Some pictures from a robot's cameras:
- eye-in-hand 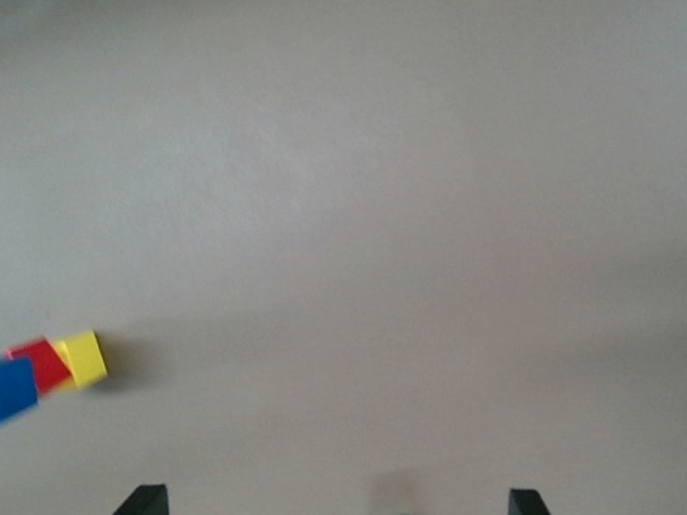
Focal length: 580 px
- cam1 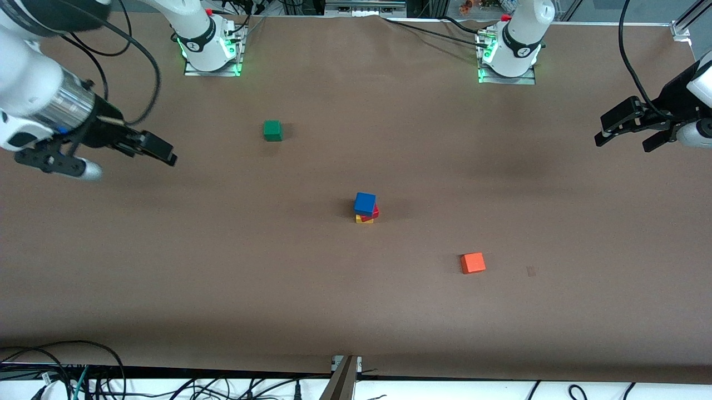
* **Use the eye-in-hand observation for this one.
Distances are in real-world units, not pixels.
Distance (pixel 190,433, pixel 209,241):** 216 mm
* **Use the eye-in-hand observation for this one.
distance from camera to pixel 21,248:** 646 mm
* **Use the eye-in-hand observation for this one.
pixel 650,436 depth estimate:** 535 mm
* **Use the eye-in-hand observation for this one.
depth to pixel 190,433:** 636 mm
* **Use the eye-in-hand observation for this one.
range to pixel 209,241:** 601 mm
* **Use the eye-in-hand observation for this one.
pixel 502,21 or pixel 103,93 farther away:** pixel 103,93
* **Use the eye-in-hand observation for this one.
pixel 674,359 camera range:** 522 mm
